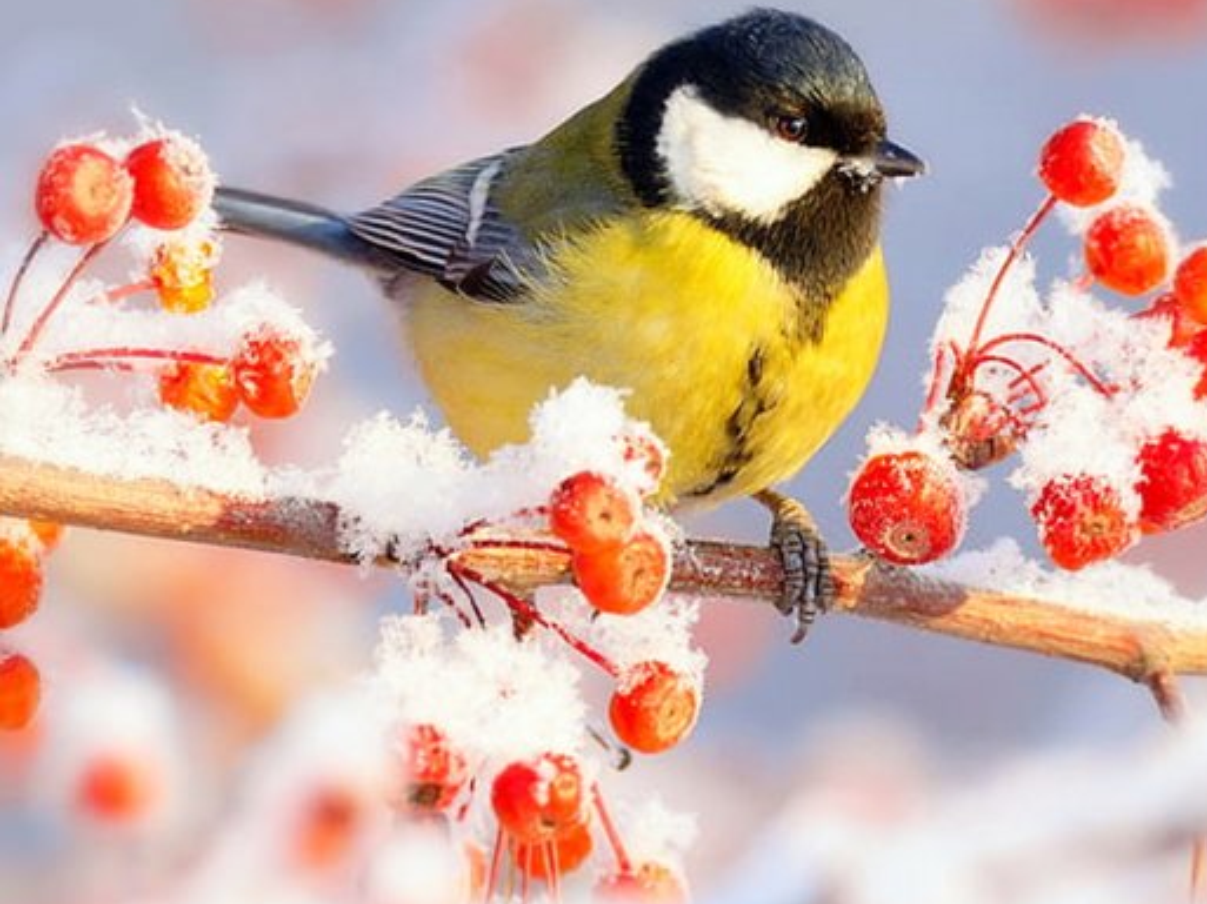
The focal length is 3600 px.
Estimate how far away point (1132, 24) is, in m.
0.769
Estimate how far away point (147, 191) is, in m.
0.404
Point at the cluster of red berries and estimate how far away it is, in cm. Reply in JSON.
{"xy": [1069, 382], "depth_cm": 41.7}
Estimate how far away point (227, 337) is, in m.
0.413
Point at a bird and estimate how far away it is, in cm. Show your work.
Position in the image: (659, 264)
Edges: (229, 229), (878, 264)
Apparent size = √((878 − 229)² + (264 − 229)²) = 650 px
Physical size ≈ 9.8 cm
Distance from the camera = focal length × physical size / apparent size = 3600 × 9.8 / 650 = 54.3 cm
